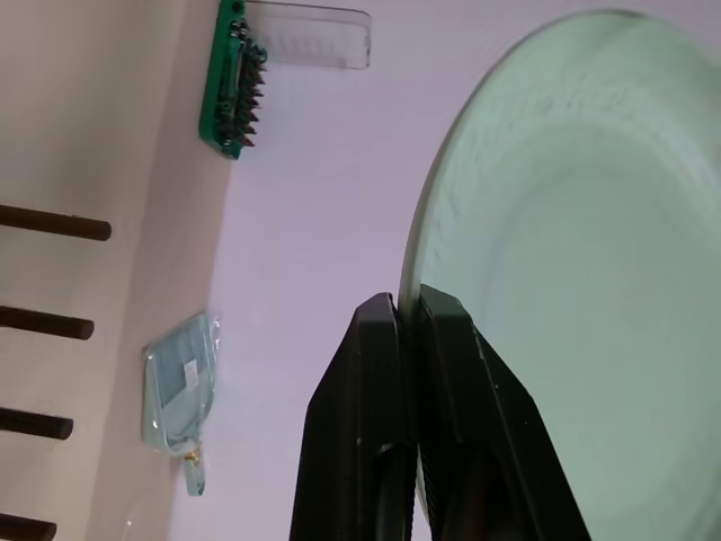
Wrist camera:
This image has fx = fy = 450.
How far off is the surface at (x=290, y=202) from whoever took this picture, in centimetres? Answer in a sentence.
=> The z-distance from the camera to the surface at (x=290, y=202) is 56.5 centimeters.
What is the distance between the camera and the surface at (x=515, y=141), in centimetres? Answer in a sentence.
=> From where the picture was taken, the surface at (x=515, y=141) is about 12.4 centimeters away.
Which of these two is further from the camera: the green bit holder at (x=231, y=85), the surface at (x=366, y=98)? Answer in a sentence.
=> Between the green bit holder at (x=231, y=85) and the surface at (x=366, y=98), the one lying at greater depth is the surface at (x=366, y=98).
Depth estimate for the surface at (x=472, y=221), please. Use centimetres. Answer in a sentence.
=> The distance between the lens and the surface at (x=472, y=221) is 12.0 centimeters.
